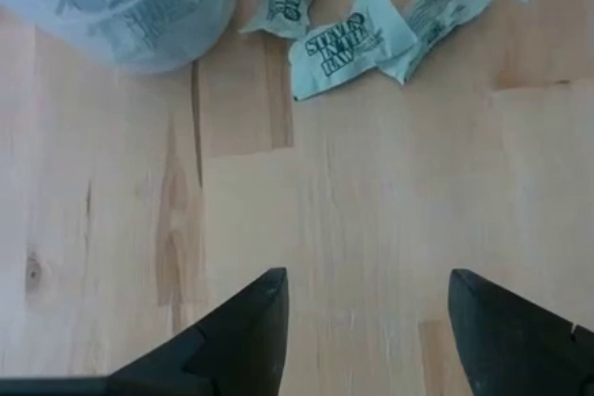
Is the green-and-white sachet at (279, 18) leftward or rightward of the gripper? left
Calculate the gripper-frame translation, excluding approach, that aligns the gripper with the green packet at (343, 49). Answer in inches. left by 0.2 inches and up by 2.2 inches
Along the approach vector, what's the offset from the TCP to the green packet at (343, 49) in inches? around 4.3 inches
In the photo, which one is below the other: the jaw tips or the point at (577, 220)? the jaw tips
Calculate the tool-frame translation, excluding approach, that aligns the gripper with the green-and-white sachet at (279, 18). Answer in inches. left by 1.3 inches and up by 2.8 inches
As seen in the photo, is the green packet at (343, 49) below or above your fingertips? above
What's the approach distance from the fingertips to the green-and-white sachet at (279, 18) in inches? around 4.8 inches
